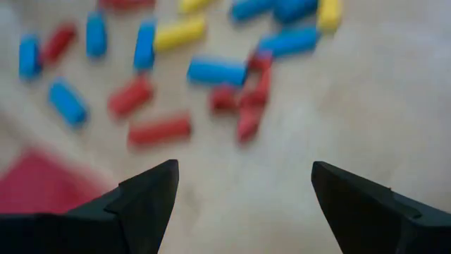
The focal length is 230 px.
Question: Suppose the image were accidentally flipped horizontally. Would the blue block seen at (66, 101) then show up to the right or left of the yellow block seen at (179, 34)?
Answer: right

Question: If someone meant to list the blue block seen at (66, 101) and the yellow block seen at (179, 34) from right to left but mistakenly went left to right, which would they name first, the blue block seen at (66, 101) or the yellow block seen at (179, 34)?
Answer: the blue block

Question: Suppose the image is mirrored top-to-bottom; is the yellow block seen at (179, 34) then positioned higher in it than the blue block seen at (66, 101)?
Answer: no

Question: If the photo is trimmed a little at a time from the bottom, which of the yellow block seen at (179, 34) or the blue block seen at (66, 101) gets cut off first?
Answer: the blue block

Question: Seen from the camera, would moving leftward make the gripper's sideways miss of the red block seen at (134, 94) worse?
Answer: no

